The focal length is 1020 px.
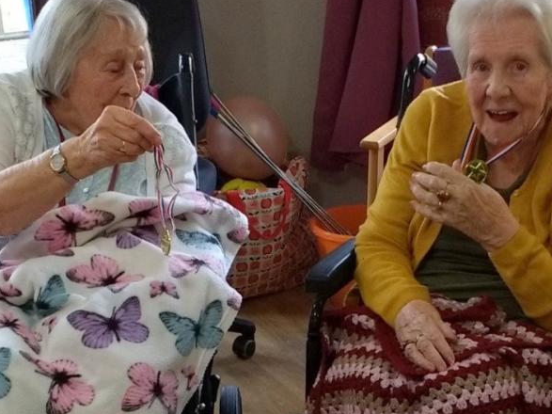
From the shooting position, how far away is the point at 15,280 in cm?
172

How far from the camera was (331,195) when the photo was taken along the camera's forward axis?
3.54 meters

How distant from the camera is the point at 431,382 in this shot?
165cm

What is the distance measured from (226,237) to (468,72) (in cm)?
56

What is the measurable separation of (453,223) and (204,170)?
1127mm

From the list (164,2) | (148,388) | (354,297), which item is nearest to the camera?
(148,388)

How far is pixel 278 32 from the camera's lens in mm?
3402

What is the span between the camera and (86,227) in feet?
5.86

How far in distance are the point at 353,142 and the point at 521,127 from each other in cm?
142

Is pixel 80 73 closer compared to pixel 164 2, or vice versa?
pixel 80 73

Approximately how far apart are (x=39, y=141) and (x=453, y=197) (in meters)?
0.79

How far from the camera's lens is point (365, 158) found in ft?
10.8

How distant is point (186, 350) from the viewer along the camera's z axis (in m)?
1.73

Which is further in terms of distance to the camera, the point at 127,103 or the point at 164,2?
the point at 164,2

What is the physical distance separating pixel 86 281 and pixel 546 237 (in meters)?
0.80

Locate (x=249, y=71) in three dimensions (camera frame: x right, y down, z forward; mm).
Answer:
(-88, -453, 3437)

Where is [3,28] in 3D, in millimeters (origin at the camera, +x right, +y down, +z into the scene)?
(-965, -631, 3642)

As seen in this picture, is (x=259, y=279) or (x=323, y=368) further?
(x=259, y=279)

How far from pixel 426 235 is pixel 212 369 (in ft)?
3.56

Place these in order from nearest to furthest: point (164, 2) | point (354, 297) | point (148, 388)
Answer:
point (148, 388) < point (354, 297) < point (164, 2)

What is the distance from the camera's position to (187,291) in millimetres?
1761

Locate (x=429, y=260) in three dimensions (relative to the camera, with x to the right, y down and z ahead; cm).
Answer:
(29, 10, 192)

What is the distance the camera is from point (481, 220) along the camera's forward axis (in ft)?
5.64
